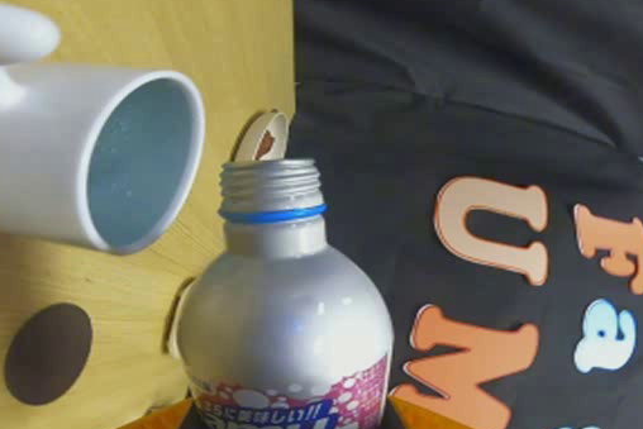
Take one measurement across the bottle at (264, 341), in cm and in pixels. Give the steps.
Actual span ≈ 6.0 cm
Endpoints: (177, 341), (391, 341)
Apparent span = 391 - 177 = 214 px
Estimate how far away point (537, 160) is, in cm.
83.8
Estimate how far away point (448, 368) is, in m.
0.787
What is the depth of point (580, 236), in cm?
81.1
